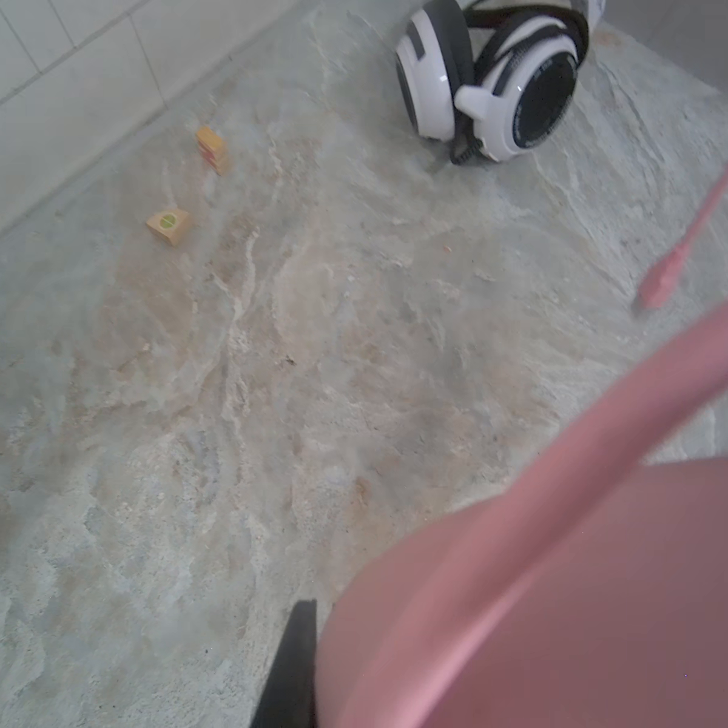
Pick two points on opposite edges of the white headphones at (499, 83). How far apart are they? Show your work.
True size ~ 14.8 cm
Endpoints: (399, 76), (573, 89)
Size in pixels = sqrt((573 - 399)**2 + (89 - 76)**2) = 174 px
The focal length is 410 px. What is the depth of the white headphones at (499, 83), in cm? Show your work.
Distance = focal length * true size / size in pixels = 410 * 14.8 / 174 = 34.9 cm
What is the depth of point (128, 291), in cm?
37.6
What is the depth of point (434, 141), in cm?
41.6
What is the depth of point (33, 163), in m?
0.397
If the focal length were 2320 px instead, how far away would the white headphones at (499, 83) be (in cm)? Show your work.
Distance = focal length * true size / size in pixels = 2320 * 14.8 / 174 = 197.3 cm
